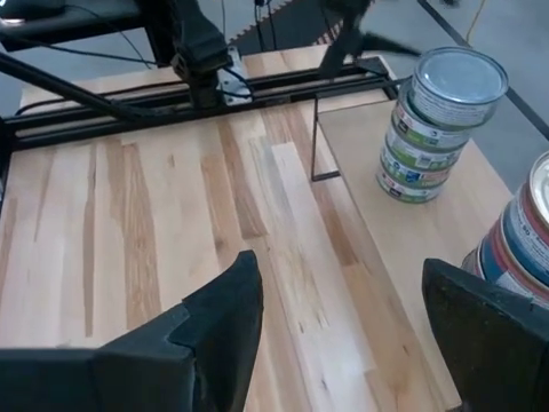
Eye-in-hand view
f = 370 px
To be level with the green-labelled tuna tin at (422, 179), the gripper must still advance 302 millimeters.
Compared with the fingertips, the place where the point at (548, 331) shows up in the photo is lower.
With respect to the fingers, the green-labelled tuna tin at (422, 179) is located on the right.
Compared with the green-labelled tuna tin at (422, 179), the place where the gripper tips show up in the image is lower.
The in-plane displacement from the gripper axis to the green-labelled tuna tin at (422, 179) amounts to 111 millimeters to the right and 57 millimeters down.
